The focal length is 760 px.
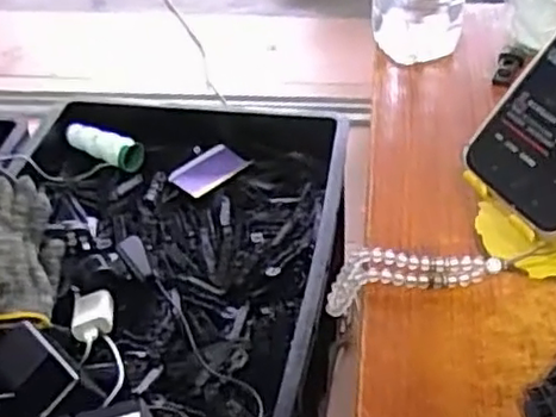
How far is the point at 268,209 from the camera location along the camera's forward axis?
0.978 m

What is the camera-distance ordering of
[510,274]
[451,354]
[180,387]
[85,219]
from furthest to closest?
[85,219] > [180,387] > [510,274] > [451,354]

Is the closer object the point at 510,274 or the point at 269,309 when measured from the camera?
the point at 510,274

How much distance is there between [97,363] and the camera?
2.643ft

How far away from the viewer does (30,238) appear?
2.981 ft

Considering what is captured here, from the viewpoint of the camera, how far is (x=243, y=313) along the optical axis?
848 mm

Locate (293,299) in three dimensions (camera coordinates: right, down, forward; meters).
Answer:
(0.018, 0.102, 0.845)

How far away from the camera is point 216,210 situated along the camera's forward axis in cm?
96.8

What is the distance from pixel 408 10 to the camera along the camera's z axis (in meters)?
0.577

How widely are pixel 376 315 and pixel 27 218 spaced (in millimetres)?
622

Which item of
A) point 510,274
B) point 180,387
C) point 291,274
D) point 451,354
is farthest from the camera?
point 291,274

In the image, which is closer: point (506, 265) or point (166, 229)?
point (506, 265)

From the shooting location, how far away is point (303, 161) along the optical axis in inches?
41.26

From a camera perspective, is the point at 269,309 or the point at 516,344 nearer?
the point at 516,344

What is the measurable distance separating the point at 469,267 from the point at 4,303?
0.573 metres

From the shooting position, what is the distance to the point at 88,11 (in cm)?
197.0

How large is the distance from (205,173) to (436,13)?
51.8cm

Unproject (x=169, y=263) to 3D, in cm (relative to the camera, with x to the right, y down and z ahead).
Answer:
(-12.9, 6.7, 93.0)

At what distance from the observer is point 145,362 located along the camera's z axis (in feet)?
2.644

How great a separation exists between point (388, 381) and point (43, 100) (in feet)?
4.682

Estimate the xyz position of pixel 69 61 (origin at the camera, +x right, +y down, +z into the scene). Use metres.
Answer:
(-0.466, -0.330, 1.775)

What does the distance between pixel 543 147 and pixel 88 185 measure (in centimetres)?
75.9

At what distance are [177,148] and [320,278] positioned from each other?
0.336m
